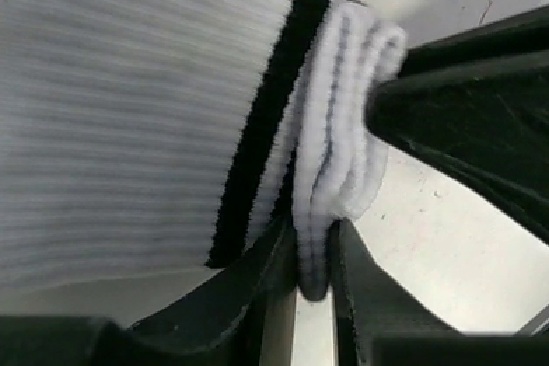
Q: Could you work out how far sideways the hand must move to line up with the sock at pixel (116, 89) in centimeters?
A: left: 3.6
Q: What is the distance between the camera and the sock at pixel (116, 89) in centimeters?
A: 10.5
